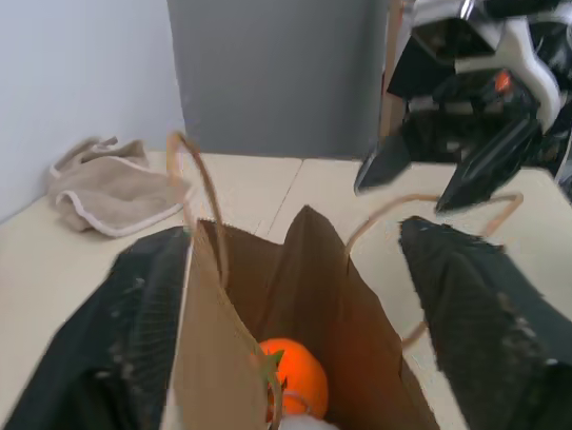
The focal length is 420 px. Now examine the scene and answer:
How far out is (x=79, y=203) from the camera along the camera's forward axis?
54.7 centimetres

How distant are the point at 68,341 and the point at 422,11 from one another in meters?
0.23

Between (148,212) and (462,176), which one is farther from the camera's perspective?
(148,212)

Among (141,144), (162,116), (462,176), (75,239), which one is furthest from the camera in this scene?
(162,116)

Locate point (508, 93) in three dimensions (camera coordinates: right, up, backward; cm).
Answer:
(12.1, 6.7, -23.0)

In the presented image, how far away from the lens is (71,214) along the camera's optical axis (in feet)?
1.82

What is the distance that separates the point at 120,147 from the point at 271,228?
0.34m

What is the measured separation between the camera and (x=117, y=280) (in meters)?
0.07

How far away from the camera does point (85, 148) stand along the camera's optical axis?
27.96 inches

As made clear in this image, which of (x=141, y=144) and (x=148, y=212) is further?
(x=141, y=144)

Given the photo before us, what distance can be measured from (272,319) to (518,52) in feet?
0.76

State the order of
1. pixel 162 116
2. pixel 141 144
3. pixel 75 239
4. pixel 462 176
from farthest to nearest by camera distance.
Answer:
1. pixel 162 116
2. pixel 141 144
3. pixel 75 239
4. pixel 462 176

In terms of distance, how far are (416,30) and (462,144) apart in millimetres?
75

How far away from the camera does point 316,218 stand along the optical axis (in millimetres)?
267

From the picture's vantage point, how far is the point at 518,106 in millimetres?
230

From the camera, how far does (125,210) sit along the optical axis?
0.58 metres

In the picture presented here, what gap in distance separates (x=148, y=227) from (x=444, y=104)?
0.43 metres

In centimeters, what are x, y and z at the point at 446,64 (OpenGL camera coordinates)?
(9.3, 8.8, -24.4)

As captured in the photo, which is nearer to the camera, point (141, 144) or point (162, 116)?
point (141, 144)

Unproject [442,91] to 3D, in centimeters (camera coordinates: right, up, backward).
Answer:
(9.4, 7.4, -25.1)

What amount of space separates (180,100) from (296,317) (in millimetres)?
835

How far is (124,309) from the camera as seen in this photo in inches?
2.60

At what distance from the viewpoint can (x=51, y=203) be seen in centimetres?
63.3
